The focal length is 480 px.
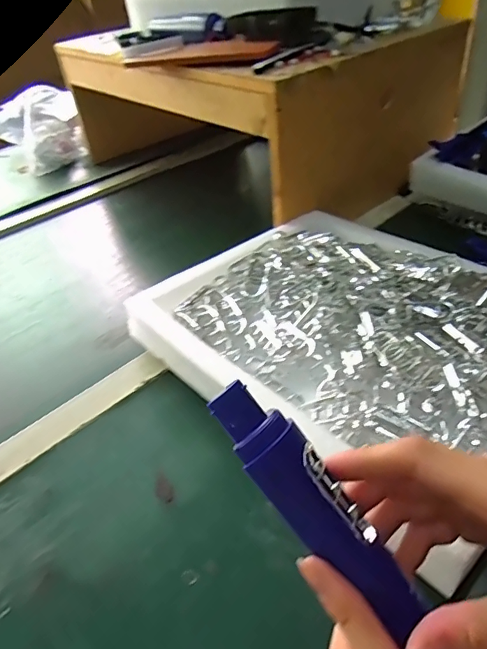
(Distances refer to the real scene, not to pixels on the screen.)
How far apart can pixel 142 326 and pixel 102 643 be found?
0.833 ft

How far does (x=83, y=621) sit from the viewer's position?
0.961ft

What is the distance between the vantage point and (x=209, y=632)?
286 mm

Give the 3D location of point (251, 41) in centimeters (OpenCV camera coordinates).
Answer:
(1.0, -35.4, 59.8)

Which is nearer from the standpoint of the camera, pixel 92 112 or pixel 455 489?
pixel 455 489

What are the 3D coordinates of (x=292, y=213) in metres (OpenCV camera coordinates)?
(0.064, -0.146, 0.630)

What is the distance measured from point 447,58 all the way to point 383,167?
0.593 ft

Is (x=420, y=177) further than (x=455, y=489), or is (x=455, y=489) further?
(x=420, y=177)

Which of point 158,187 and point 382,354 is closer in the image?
point 382,354

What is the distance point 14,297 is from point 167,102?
33.5cm

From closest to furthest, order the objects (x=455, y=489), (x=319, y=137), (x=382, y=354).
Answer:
(x=455, y=489)
(x=382, y=354)
(x=319, y=137)

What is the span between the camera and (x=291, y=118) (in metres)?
0.553

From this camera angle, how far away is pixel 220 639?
0.283m

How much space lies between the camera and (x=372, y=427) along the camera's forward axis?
1.107 ft

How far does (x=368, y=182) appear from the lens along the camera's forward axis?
70.0cm

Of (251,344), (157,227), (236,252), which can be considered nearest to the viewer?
(251,344)

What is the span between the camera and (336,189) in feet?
2.179

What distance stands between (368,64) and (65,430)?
53.7cm

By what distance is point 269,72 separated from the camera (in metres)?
0.522

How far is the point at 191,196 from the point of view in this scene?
0.898 m

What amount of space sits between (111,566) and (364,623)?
199 millimetres

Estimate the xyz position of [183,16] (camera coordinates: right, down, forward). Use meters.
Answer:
(-0.088, -0.451, 0.700)

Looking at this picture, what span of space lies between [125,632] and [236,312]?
0.271 meters
